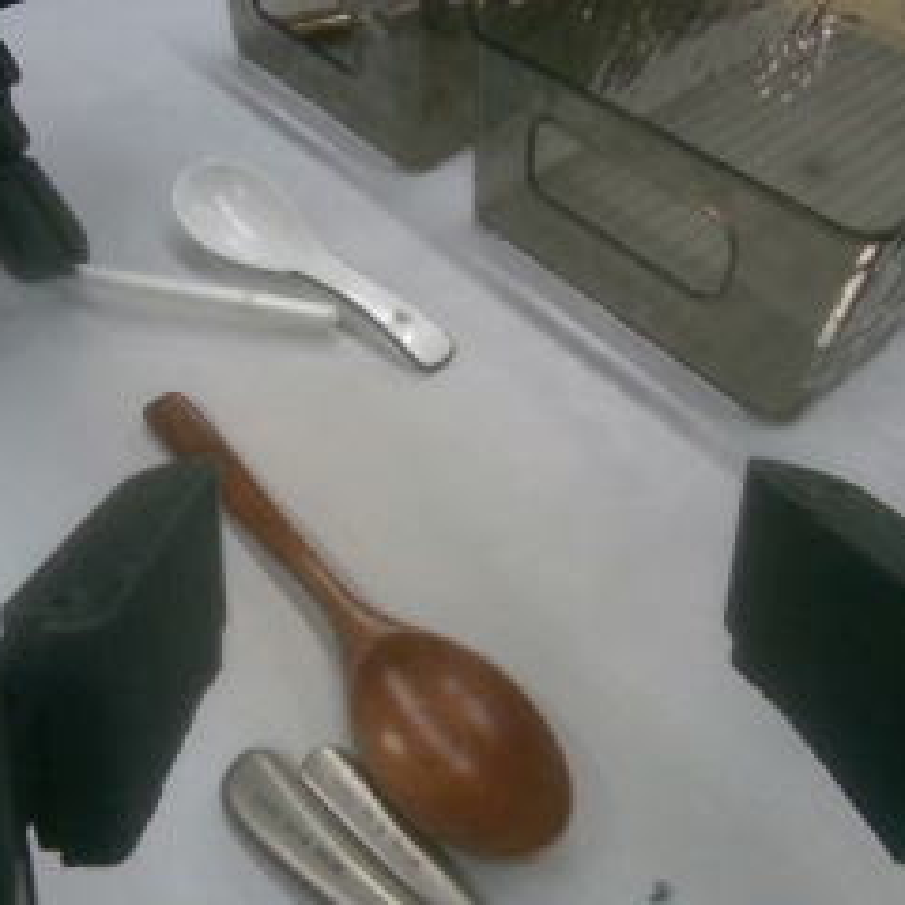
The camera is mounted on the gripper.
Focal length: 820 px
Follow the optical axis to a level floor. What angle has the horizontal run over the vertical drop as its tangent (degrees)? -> ~37 degrees
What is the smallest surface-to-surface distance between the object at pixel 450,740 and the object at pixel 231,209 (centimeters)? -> ~7 cm
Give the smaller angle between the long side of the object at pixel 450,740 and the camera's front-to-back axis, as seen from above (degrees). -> ~44 degrees
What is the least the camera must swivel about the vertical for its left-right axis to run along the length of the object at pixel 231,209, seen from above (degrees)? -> ~31 degrees
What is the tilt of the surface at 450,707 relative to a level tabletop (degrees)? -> ~9 degrees
